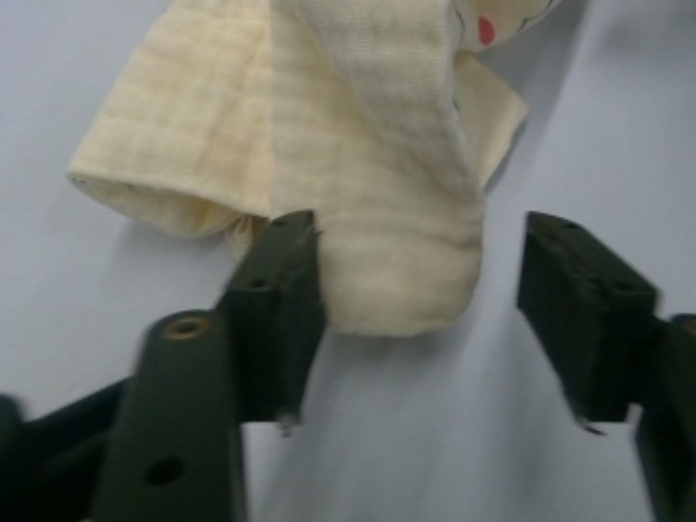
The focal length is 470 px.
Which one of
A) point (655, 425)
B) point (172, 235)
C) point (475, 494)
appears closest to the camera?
point (655, 425)

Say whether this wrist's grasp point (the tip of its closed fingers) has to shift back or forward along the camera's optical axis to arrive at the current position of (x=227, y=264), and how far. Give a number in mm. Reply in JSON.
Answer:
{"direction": "forward", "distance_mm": 26}

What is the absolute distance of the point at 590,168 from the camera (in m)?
0.146

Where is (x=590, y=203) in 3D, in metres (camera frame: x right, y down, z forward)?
(0.077, -0.018, 0.143)

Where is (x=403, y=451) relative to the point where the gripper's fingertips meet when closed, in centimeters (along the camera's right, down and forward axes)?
(-0.5, 4.8, 1.3)

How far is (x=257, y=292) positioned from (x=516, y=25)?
124 millimetres

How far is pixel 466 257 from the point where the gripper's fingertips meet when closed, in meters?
0.010

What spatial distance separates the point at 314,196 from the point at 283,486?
7.3cm

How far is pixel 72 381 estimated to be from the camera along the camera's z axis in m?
0.131

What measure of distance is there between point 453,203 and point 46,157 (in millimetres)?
125

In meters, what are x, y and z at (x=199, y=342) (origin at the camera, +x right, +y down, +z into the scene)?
(-0.022, 0.012, 0.072)

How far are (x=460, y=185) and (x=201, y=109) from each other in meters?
0.069

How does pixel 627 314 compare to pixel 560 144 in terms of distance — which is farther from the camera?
pixel 560 144

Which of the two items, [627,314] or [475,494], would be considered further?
[475,494]

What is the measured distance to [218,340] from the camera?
2.86 inches

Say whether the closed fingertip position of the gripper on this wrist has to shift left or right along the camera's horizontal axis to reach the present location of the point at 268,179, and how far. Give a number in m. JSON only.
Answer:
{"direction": "left", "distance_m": 0.039}

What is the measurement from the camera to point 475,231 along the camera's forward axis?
10.2 cm

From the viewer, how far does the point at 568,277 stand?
79 millimetres

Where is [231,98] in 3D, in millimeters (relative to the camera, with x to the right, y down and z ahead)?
(-30, -42, 127)

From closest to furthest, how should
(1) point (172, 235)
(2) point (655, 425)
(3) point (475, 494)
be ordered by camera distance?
(2) point (655, 425) → (3) point (475, 494) → (1) point (172, 235)

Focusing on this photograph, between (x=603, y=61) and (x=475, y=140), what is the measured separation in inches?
2.70

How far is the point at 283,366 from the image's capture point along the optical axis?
0.262 ft

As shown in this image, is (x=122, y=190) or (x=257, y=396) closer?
(x=257, y=396)

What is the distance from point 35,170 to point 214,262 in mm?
63

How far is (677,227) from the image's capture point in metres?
0.140

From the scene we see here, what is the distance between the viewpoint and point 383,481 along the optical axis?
4.76 inches

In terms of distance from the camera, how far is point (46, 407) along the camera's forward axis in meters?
0.129
